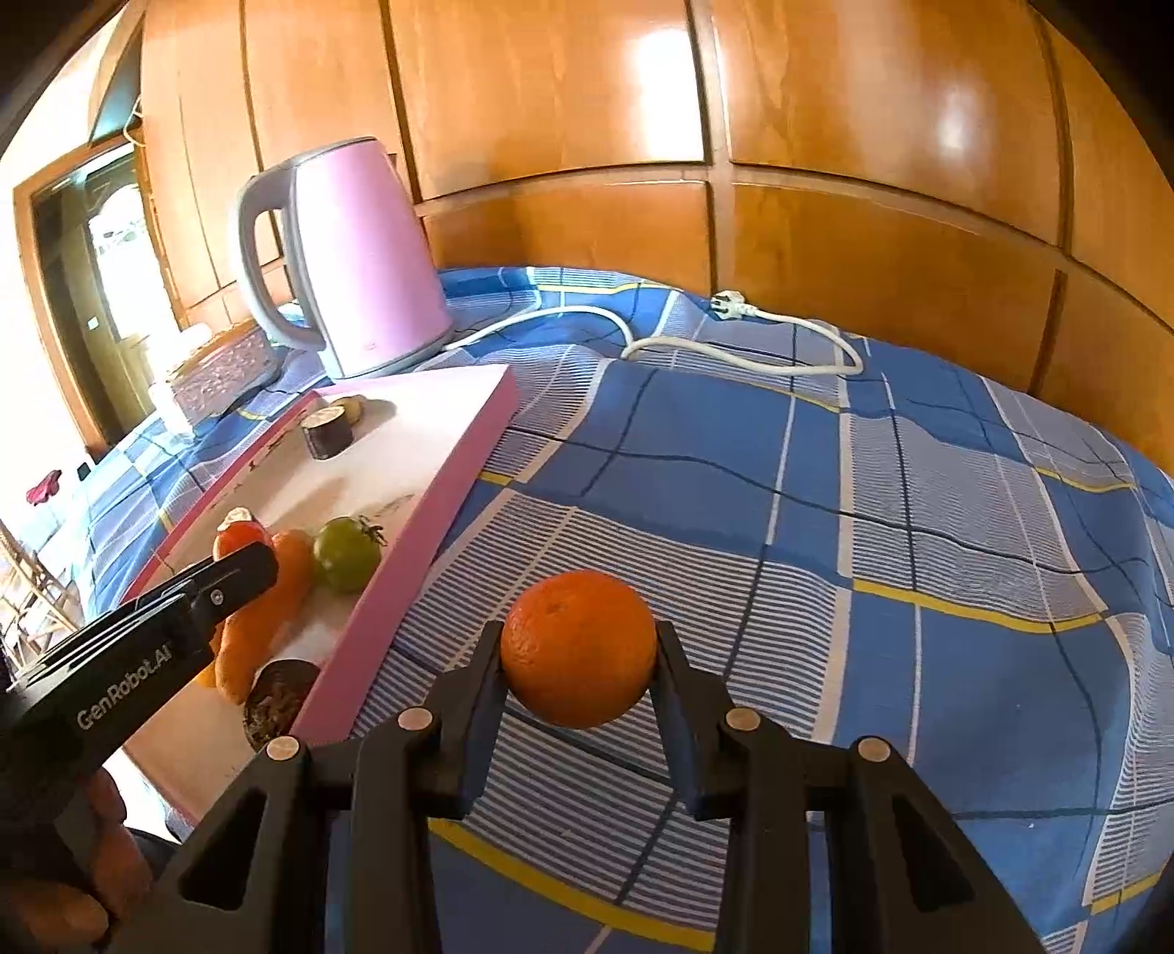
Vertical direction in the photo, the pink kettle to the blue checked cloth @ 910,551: down.
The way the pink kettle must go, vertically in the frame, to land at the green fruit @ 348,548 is down.
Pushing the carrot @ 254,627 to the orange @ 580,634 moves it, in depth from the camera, closer
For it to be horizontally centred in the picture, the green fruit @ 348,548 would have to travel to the right.
